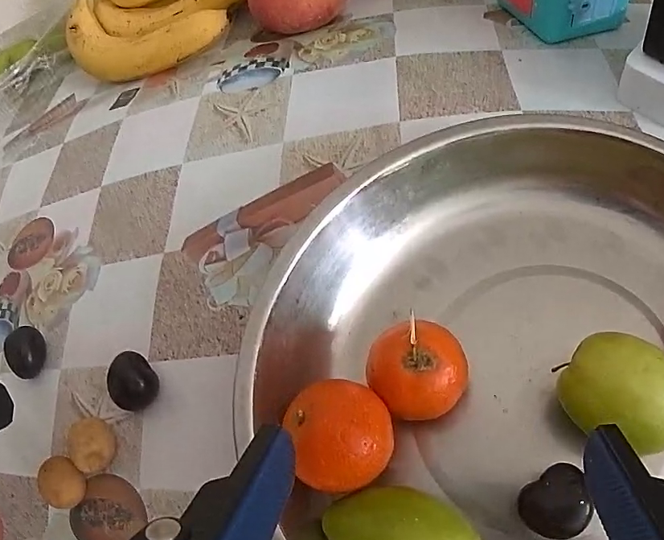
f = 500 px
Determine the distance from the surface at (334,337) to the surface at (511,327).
7.4 centimeters.
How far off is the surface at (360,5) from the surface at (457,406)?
30.2 centimeters.
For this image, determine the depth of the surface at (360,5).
34.0 centimeters.
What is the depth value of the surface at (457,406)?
18.2 centimeters.
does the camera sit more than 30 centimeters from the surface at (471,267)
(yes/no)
No.
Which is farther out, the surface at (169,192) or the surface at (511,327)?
The surface at (169,192).
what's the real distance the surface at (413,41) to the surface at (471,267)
17.3 centimeters.
